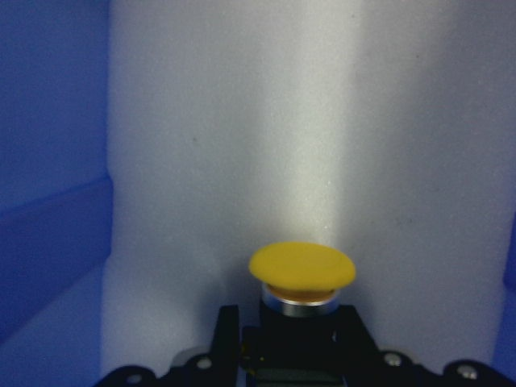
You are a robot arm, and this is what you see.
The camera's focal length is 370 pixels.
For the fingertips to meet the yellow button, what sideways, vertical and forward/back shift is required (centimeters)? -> right by 0.2; up by 3.2; back by 1.1
